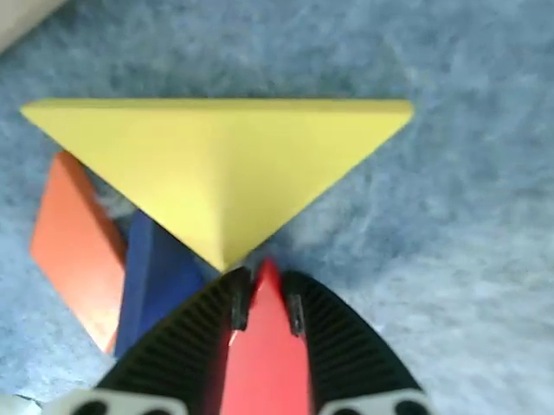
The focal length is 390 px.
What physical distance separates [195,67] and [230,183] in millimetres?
28

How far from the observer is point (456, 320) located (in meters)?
0.11

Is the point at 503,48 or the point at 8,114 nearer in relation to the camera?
the point at 503,48

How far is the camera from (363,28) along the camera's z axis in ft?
0.25

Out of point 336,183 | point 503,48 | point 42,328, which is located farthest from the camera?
point 42,328

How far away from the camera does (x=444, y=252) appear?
0.324ft

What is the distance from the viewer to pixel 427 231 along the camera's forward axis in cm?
9.7

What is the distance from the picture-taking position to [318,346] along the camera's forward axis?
0.299 feet

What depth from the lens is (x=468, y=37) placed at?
0.07m

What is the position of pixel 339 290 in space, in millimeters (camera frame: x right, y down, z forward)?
(15, 24, 115)

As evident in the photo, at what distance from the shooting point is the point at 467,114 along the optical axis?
80 millimetres

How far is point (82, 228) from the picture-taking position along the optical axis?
0.12 m

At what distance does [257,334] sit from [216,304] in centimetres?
2.2

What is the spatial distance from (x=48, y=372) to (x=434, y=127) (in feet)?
0.71

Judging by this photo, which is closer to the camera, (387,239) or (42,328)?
(387,239)

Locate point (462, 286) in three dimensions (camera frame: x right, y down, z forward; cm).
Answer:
(4.6, 2.1, 10.3)

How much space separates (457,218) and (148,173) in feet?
0.25

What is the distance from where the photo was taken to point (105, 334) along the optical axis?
0.14 meters

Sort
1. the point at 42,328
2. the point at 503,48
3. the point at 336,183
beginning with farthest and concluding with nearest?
1. the point at 42,328
2. the point at 336,183
3. the point at 503,48

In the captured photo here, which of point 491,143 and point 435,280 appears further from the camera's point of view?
point 435,280

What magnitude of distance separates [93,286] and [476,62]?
126mm

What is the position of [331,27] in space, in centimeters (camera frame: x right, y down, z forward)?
(0.9, -3.6, 7.7)
